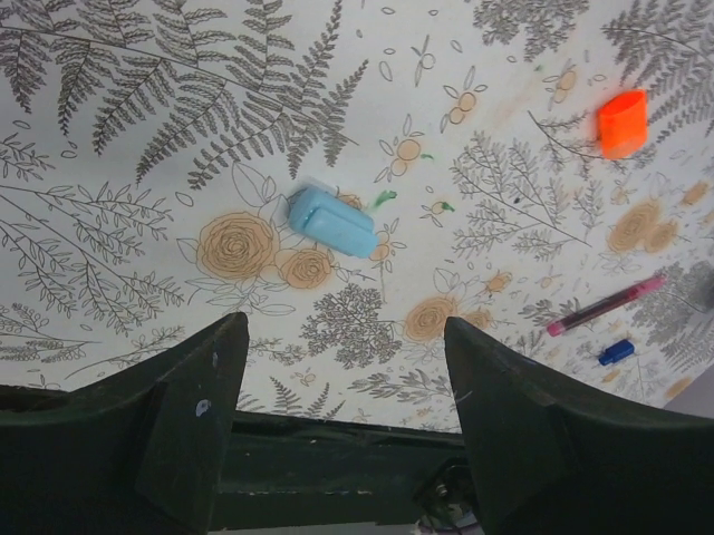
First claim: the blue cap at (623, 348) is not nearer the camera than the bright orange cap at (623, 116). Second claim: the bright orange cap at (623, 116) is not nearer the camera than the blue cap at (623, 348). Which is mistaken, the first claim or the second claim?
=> the second claim
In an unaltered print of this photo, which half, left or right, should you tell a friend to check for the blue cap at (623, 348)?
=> right
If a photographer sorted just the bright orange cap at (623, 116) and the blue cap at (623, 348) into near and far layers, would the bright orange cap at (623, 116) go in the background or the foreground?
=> the foreground
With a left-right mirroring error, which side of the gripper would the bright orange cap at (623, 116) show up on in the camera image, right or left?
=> left
